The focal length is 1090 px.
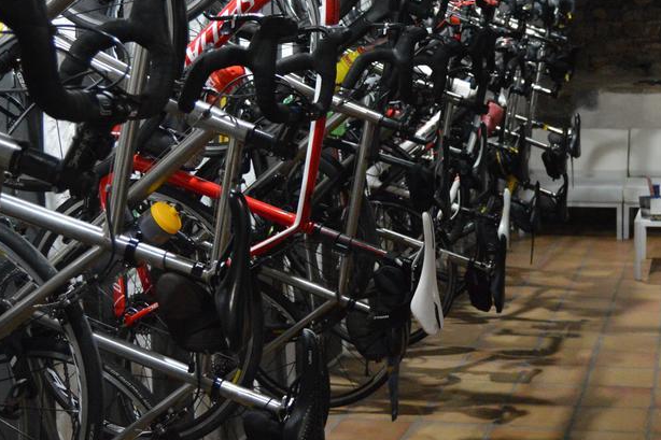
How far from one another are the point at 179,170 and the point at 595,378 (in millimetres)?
2751

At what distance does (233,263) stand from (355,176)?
1.04 m

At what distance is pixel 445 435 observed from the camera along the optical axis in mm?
4132

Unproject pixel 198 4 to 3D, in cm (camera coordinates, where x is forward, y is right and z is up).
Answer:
(279, -33, 54)

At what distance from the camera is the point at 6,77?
9.41 feet

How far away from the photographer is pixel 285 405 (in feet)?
8.72

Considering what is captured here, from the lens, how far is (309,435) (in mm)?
2628

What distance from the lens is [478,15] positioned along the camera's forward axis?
4620 millimetres

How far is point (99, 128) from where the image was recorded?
1.66m

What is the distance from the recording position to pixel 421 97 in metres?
3.49

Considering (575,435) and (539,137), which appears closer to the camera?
(575,435)

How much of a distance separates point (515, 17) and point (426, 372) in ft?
6.31

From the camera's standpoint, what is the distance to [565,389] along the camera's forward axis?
4.67 m

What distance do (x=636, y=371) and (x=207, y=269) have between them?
3.03 m

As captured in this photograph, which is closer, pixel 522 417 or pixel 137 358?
pixel 137 358

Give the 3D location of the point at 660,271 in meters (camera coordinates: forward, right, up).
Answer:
(7.43, 2.30, -0.37)

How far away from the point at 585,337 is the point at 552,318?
0.47 meters

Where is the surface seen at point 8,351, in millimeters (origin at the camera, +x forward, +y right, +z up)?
(2226, -621, -254)

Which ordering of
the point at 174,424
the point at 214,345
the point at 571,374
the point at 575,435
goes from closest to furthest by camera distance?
the point at 214,345, the point at 174,424, the point at 575,435, the point at 571,374

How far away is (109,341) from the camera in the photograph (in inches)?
98.9

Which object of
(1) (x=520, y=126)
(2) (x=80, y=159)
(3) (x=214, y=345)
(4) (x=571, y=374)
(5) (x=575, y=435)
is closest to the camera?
(2) (x=80, y=159)

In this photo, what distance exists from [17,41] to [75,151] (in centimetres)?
31

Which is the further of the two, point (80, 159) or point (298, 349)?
point (298, 349)
